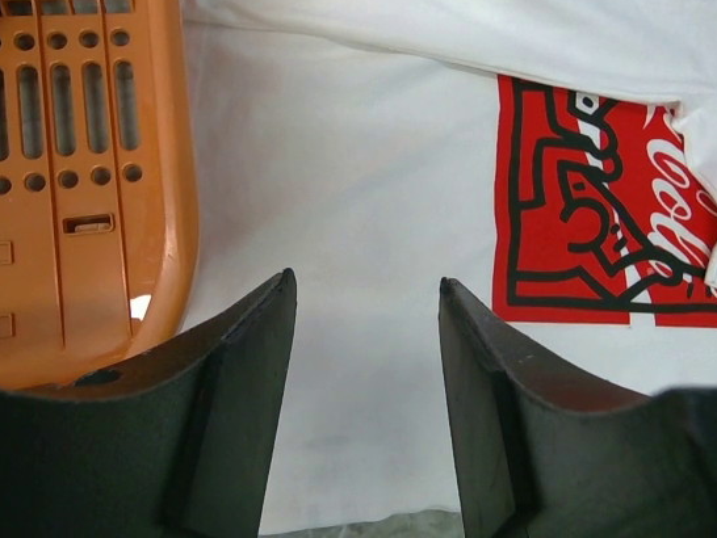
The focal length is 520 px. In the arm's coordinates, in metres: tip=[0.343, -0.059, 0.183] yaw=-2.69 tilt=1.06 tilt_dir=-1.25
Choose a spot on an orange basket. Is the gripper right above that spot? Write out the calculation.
Orange basket: at (83, 215)
Where the gripper would land: (310, 299)
Offset right in the image ≈ -0.123 m
Offset up in the image ≈ 0.041 m
Image right, in the arm's axes = (cos(yaw), sin(yaw)) = (cos(-2.69), sin(-2.69)) = (-0.900, -0.436)
Image up, in the arm's axes = (-sin(yaw), cos(yaw)) = (0.436, -0.900)
Move = offset right × image right + offset up × image up = -0.123 × (-0.900, -0.436) + 0.041 × (0.436, -0.900) = (0.129, 0.017) m
New position = tip + move = (0.343, -0.059) + (0.129, 0.017) = (0.472, -0.042) m
Distance to move = √(0.129² + 0.017²) = 0.130 m
Lined up (within 0.02 m)? 0.130 ≥ 0.02, so no
